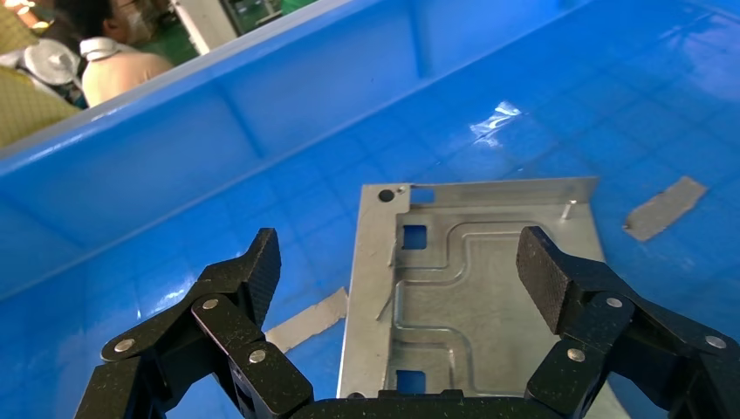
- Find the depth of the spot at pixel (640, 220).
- 0.251 meters
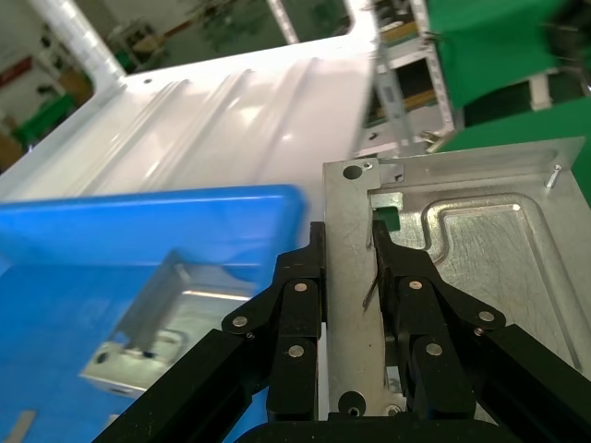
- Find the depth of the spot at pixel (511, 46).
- 1.226 meters
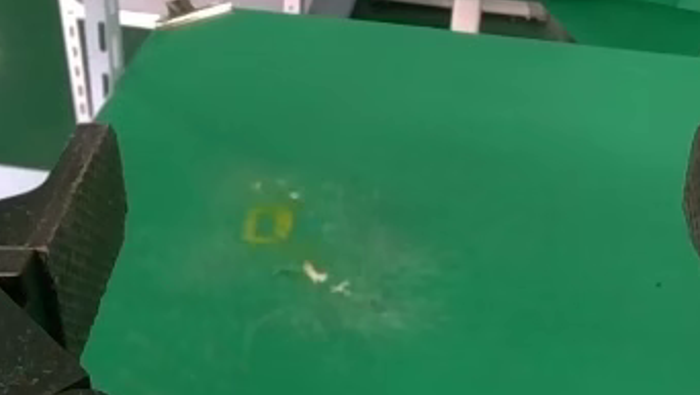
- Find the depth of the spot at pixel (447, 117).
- 0.709 meters
